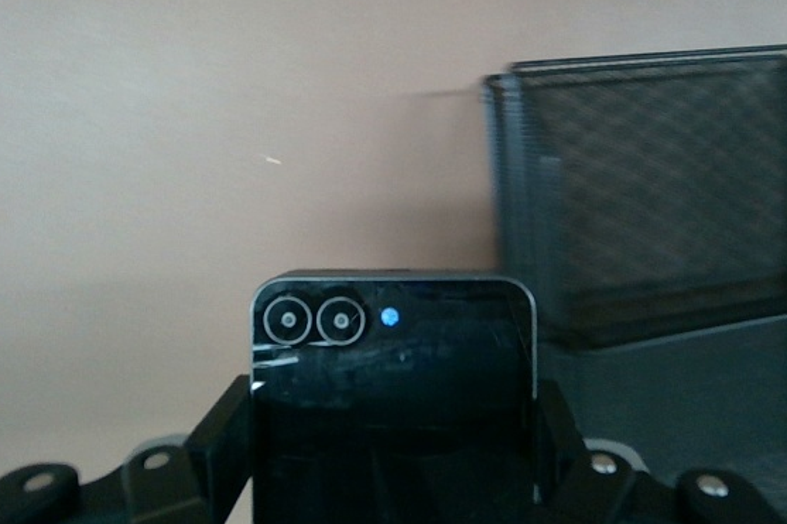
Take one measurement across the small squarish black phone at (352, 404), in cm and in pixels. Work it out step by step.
Actual size: about 7.2 cm
Endpoints: (253, 404), (531, 404)
Size in the image = 531 - 253 = 278 px
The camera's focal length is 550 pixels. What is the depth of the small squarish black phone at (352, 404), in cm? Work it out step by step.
Distance = focal length * actual size / size in the image = 550 * 7.2 / 278 = 14.2 cm
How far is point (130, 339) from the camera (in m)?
0.353
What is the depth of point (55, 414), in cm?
35.0
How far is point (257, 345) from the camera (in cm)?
14.1
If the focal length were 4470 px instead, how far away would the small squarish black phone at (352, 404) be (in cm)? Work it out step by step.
Distance = focal length * actual size / size in the image = 4470 * 7.2 / 278 = 115.8 cm
